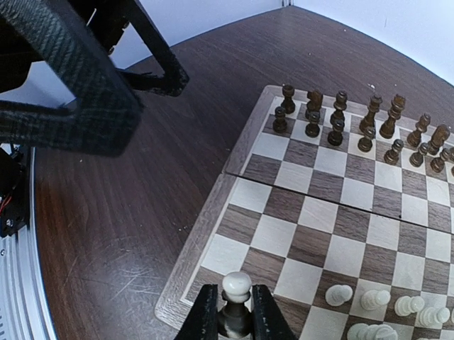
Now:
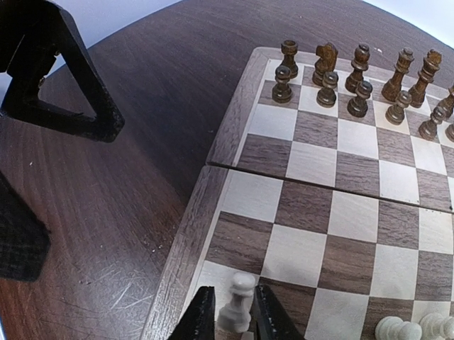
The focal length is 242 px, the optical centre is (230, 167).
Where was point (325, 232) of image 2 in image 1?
[296, 222]
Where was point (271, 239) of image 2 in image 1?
[259, 223]
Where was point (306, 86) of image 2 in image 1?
[300, 120]
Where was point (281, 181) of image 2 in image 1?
[271, 187]
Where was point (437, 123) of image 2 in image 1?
[397, 152]
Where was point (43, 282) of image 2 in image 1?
[89, 250]
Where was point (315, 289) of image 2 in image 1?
[284, 258]
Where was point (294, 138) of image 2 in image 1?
[283, 158]
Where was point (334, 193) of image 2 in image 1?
[306, 197]
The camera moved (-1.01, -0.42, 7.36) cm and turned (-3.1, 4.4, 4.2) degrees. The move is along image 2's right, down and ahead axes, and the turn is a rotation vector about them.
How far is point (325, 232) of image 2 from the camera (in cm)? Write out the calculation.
Same point in image 1: (296, 222)
Lens distortion: too large to triangulate
Depth by eye: about 12.2 cm
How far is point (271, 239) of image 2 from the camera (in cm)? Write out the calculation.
Same point in image 1: (259, 223)
Lens distortion: small
Corrected for the turn = (259, 223) rotated by (3.1, -4.4, -4.2) degrees = (244, 207)
Parallax in y = 207 - 239 = -32 px
Pixels from centre = 207 - 167 = 40 px
Depth = (focal length * move down - pixels from centre * move ahead) / parallax = (242 * (-0.42) - 40 * 7.36) / (-32) = (-101.64 - 294.4) / (-32) = -396.04 / (-32) = 12.4 cm
